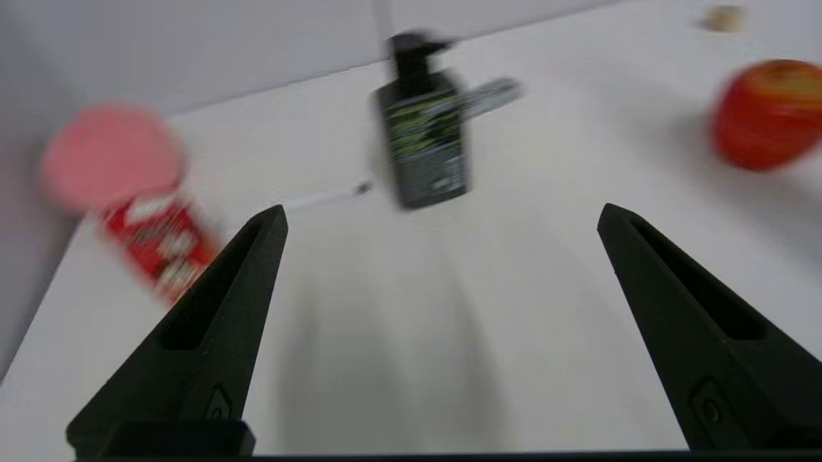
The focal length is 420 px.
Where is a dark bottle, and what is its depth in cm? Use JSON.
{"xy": [418, 100], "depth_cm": 28.5}
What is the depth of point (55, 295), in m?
0.351
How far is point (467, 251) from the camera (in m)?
0.319
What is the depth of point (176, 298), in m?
0.309
